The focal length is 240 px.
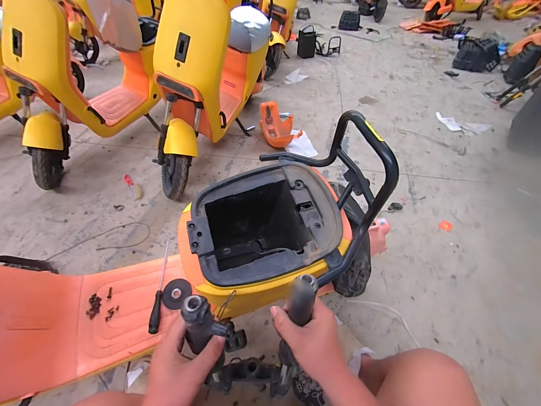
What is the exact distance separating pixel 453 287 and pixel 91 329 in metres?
1.388

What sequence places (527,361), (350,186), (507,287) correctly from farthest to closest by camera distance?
(507,287)
(527,361)
(350,186)

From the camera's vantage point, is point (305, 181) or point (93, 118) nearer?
point (305, 181)

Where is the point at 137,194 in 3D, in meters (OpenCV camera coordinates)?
(-0.776, -0.049, 1.381)

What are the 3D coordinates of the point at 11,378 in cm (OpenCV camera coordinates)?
(-55.6, 37.8, 51.0)

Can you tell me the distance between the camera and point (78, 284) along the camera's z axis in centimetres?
72.0

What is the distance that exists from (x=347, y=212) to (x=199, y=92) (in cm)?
89.1

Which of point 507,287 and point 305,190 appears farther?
point 507,287

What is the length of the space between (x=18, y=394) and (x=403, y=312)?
1.194 metres

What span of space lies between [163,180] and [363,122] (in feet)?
4.085

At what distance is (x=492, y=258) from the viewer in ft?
3.936

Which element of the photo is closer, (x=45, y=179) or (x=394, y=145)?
(x=45, y=179)

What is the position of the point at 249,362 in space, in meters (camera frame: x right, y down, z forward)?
(-0.049, 0.362, 0.540)

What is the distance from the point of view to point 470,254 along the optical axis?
119.2 centimetres

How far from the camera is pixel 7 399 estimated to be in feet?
1.637

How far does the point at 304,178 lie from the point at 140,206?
112.0 cm

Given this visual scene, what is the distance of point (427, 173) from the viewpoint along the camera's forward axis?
63.46 inches

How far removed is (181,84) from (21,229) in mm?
1067

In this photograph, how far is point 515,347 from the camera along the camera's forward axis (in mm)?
954

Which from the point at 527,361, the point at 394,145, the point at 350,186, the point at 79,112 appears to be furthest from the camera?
the point at 394,145

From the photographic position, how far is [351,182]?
1.666 ft

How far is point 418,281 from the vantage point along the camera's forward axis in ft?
3.557

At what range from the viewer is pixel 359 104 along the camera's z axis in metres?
2.280
